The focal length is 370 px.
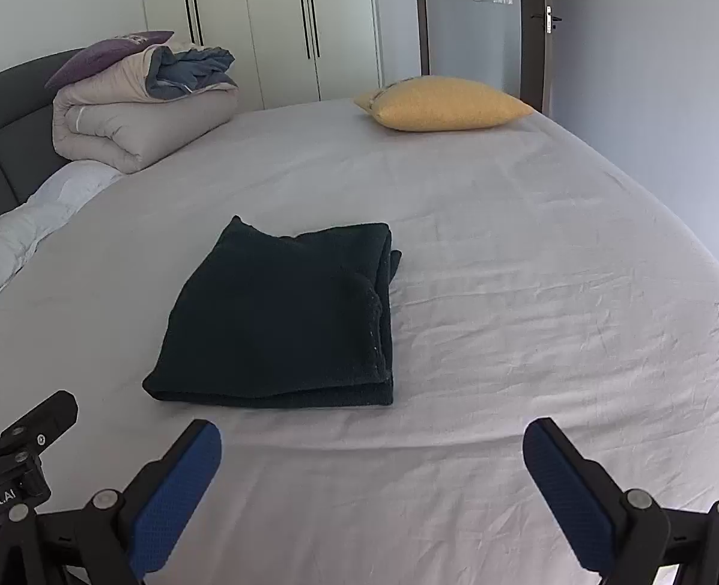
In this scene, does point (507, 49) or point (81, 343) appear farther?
point (507, 49)

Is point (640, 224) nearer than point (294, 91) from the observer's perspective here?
Yes

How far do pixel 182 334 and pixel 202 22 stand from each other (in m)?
2.23

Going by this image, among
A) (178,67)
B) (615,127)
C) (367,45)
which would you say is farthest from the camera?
(367,45)

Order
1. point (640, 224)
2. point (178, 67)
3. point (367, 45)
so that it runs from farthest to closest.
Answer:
point (367, 45) > point (178, 67) > point (640, 224)

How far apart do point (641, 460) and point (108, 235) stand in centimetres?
92.8

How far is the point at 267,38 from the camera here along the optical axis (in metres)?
1.74

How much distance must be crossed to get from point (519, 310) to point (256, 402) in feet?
0.91

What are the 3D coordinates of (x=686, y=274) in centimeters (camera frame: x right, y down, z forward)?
(44.2, -3.1, 35.4)

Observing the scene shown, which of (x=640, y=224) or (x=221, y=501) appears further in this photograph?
(x=640, y=224)

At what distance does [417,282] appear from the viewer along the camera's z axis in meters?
0.42

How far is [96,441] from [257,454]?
0.640 ft

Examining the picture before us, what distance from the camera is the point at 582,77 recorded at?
1.55 m

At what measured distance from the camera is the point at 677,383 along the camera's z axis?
25.0cm

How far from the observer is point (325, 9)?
5.401 ft

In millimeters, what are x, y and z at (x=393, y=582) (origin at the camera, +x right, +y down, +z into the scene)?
(20, 188, 185)

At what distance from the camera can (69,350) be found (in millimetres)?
400

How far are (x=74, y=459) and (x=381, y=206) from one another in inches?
21.55

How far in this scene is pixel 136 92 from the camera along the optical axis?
2.854ft

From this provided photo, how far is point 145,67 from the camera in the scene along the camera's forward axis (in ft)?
2.77

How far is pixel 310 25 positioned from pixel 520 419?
7.275 ft

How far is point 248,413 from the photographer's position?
1.015 feet

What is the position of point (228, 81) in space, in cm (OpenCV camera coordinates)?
(-51.8, -83.2, 121.7)
